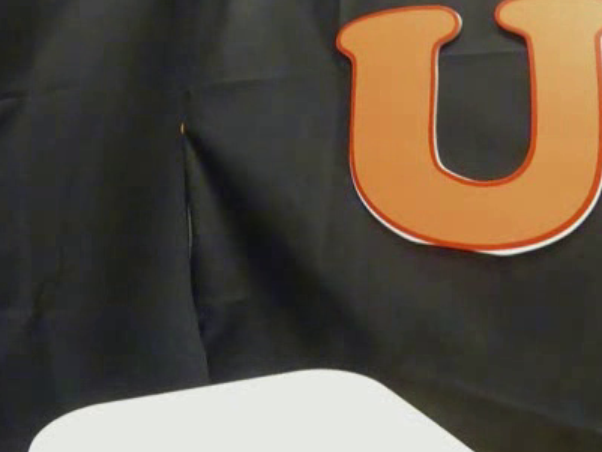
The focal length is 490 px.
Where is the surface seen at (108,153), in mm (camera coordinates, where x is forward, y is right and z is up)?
(634, -266, 125)

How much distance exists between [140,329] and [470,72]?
573mm

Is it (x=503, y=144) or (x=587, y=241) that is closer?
(x=587, y=241)

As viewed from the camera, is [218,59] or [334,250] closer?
[334,250]

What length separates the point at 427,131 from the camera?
445 millimetres

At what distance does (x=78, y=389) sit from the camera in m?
0.630

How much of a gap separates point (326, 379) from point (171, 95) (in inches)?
21.70

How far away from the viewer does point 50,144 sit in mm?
602

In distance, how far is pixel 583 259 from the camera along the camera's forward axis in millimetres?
346

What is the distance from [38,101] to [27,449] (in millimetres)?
600

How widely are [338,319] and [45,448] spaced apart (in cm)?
38.6

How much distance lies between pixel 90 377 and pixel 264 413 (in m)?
0.528

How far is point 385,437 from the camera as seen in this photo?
203 mm

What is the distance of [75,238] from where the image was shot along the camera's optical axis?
24.58 inches

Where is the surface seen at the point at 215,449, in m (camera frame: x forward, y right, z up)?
(0.192, -0.040, -0.112)

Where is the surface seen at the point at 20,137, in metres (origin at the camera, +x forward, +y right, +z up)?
(0.585, -0.386, 0.162)

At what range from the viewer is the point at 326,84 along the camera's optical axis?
1.738 feet

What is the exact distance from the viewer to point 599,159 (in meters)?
0.336

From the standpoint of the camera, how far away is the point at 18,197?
0.591m

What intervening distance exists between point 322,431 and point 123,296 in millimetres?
519

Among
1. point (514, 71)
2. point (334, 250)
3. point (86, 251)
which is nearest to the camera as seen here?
point (514, 71)

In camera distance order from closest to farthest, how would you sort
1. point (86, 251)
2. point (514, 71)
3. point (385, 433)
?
point (385, 433) < point (514, 71) < point (86, 251)

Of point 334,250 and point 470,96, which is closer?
point 470,96
